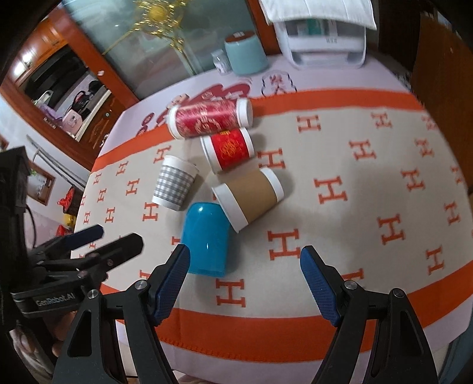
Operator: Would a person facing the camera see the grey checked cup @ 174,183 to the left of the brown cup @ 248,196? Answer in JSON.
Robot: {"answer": "no"}
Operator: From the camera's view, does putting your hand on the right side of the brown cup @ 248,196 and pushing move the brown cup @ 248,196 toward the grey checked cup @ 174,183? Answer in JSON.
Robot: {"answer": "yes"}
